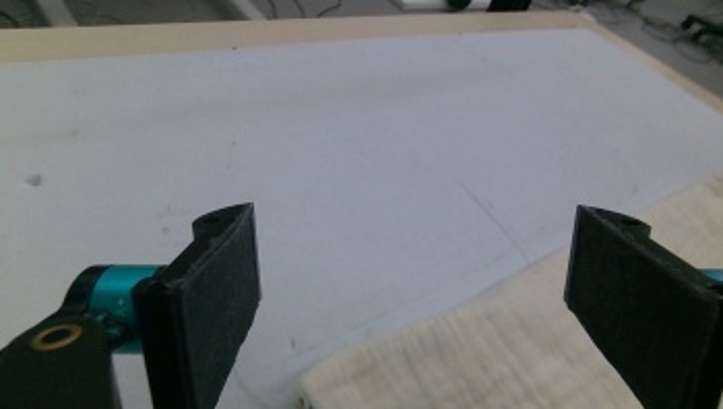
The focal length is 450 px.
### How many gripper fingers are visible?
Two gripper fingers are visible.

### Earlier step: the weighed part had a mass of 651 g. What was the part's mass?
The part's mass was 651 g.

### please estimate depth for pixel (362, 46)
33.6 cm.

### dist the cloth at pixel (511, 374) to pixel (405, 286)?
5.4 cm.

### Which is more close to camera, the cloth at pixel (511, 374) or pixel (164, 120)?
The cloth at pixel (511, 374).

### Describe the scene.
A table with a pale, whitish surface and a light tan edge fills most of the view. A beige cloth-like material lies at the lower right, and two black gripper fingers reach in from the sides. Some cables are visible on the grey floor beyond the table.

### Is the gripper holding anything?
No, the gripper is open and there is nothing between its fingers.

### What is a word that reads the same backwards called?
A palindrome

